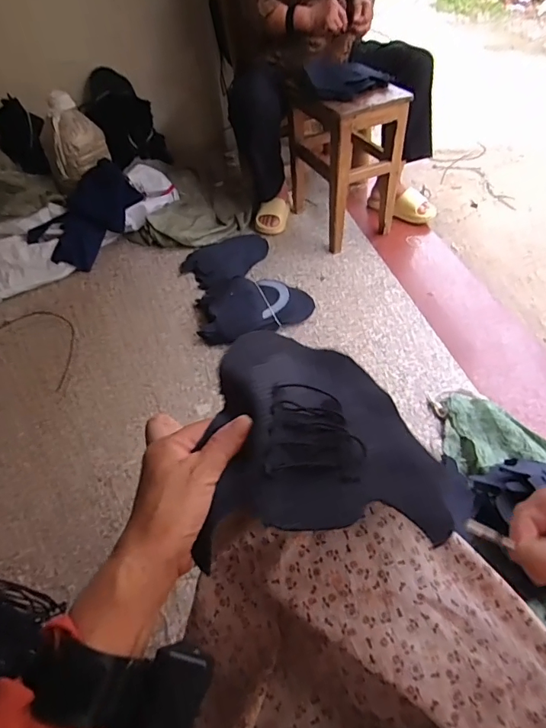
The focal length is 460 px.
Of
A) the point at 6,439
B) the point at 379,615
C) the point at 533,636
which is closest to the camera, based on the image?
the point at 379,615

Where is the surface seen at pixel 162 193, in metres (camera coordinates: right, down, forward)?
(-0.379, -0.587, 1.588)

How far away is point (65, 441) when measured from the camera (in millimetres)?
1050

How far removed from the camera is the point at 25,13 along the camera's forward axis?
185.6cm

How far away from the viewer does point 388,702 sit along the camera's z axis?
0.313 m

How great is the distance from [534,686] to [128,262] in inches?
57.61

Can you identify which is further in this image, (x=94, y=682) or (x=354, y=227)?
(x=354, y=227)

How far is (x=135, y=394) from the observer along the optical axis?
1122mm

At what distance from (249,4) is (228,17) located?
0.213 metres

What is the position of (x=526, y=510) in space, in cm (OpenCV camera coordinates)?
(16.1, 9.3, 29.3)

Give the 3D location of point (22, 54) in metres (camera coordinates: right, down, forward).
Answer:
(-1.035, -1.277, 1.904)

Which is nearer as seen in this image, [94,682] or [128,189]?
[94,682]

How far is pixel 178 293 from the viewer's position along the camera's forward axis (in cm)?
138.2

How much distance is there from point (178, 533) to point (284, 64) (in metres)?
1.477

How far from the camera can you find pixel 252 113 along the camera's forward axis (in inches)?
55.19

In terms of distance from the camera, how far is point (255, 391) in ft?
1.206

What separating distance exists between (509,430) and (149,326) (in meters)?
0.936

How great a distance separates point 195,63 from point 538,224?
4.885ft

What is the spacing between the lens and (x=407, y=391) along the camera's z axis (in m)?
1.077

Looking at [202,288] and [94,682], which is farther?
[202,288]

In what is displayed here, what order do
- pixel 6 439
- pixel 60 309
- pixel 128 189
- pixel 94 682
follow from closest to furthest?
1. pixel 94 682
2. pixel 6 439
3. pixel 60 309
4. pixel 128 189

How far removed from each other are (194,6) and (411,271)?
135.9cm

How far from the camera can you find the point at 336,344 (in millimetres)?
1200
